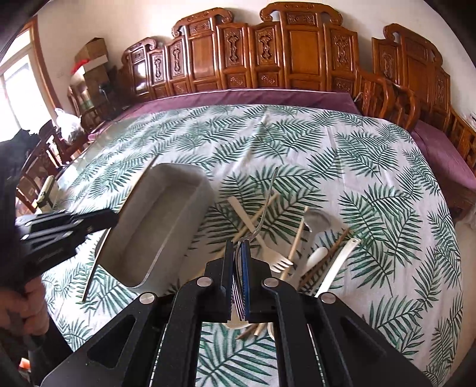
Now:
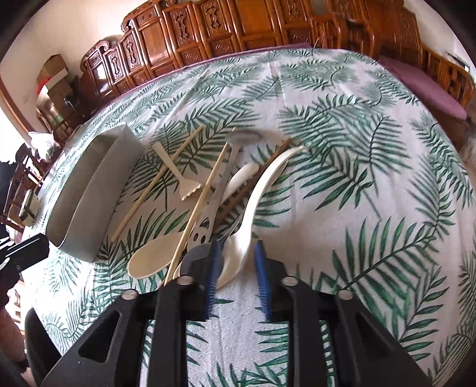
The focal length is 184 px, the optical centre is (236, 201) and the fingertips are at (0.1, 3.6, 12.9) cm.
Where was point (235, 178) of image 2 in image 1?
[311, 259]
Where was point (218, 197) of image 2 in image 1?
[299, 273]
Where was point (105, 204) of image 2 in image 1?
[180, 249]
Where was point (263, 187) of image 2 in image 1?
[335, 273]
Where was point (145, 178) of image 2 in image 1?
[221, 231]
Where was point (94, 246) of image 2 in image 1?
[164, 286]
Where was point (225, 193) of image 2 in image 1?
[303, 270]
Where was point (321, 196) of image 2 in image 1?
[362, 279]
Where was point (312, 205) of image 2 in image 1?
[356, 284]
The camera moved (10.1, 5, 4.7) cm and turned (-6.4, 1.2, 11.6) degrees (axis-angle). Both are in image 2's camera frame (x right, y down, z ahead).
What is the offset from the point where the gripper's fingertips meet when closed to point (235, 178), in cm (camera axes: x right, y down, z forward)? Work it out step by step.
In image 1: (311, 259)
Lens distortion: too large to triangulate
Depth by eye ~ 16.9 cm
Right of the camera = (x - centre x) * depth / focal length = (235 - 236) * 16.9 / 184 = -0.1 cm
Down from the camera = (y - centre y) * depth / focal length = (178 - 201) * 16.9 / 184 = -2.1 cm
From the fingertips = (right, down, depth) - fingertips = (-0.1, -2.1, 16.9) - (0.1, 3.6, 12.9) = (-0.2, -5.7, 4.0) cm
Between the fingers? no
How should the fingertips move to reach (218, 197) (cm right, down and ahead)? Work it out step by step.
In image 1: (299, 273)
Lens distortion: too large to triangulate
Depth by eye ~ 16.2 cm
Right of the camera = (x - centre x) * depth / focal length = (218 - 236) * 16.2 / 184 = -1.6 cm
Down from the camera = (y - centre y) * depth / focal length = (197 - 201) * 16.2 / 184 = -0.4 cm
From the fingertips = (right, down, depth) - fingertips = (-1.6, -0.4, 16.2) - (0.1, 3.6, 12.9) = (-1.7, -4.0, 3.3) cm
Between the fingers? no
